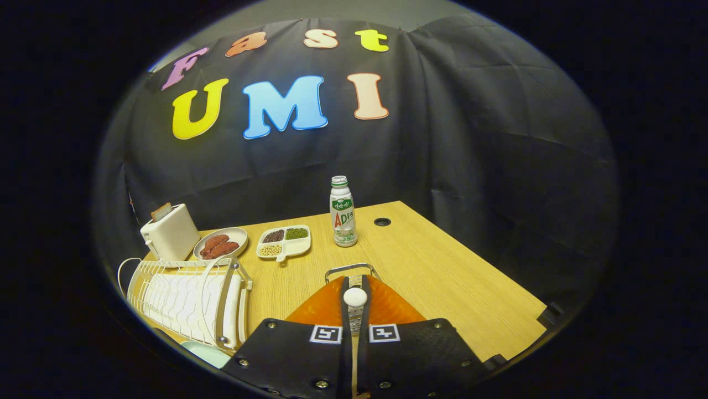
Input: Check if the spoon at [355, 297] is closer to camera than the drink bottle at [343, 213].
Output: Yes.
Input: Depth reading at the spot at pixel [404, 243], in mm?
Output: 455
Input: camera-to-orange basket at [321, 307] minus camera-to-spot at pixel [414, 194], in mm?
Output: -818
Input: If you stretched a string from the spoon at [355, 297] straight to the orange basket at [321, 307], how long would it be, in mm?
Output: 23
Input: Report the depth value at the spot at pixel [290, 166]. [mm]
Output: 705
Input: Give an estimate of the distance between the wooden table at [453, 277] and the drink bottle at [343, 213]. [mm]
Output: 297
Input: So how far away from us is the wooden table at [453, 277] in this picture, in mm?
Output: 308
